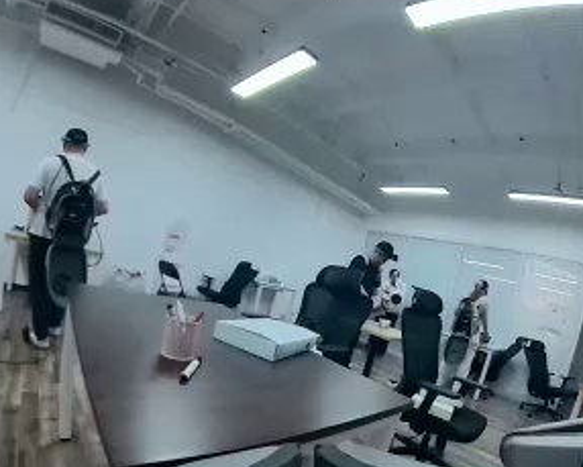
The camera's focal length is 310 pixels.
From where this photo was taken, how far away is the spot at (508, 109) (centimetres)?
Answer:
Approx. 355 cm.
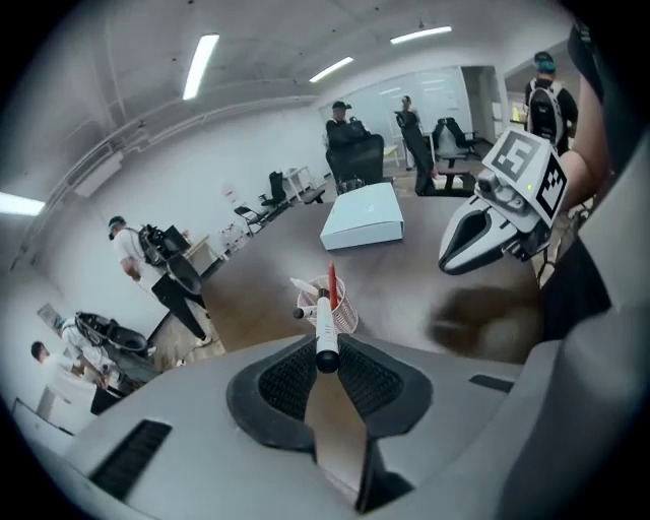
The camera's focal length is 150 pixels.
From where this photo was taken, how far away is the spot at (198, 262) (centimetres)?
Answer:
Approx. 275 cm.
